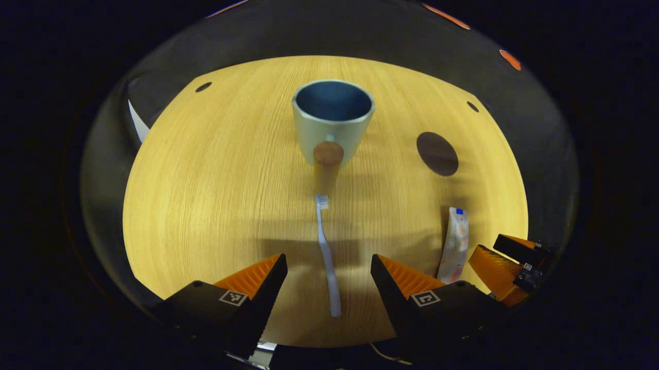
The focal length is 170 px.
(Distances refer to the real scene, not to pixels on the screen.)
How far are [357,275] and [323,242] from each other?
6.2 centimetres

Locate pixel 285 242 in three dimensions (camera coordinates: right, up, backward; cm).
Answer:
(-4.9, -7.1, -17.3)

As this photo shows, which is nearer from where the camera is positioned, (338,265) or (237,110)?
(338,265)

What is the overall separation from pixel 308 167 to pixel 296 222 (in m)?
0.08

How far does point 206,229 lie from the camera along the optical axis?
0.17 meters

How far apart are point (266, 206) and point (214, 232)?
0.08 metres

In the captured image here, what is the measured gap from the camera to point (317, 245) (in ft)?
0.57

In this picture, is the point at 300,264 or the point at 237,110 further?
the point at 237,110

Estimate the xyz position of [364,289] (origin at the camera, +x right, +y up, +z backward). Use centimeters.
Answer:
(4.3, -13.9, -16.0)

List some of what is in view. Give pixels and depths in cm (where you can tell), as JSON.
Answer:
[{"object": "cup", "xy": [333, 117]}, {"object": "toothbrush", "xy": [327, 257], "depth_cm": 16.8}, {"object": "desk", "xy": [206, 195], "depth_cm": 18.2}]

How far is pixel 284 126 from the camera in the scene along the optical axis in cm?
22.5

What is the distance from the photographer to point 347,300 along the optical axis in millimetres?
154

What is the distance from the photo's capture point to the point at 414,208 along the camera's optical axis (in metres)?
0.20

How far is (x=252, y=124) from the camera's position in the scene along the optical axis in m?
0.22

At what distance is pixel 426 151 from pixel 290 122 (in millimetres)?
222

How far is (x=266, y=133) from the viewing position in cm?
21.9

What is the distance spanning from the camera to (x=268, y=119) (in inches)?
8.99
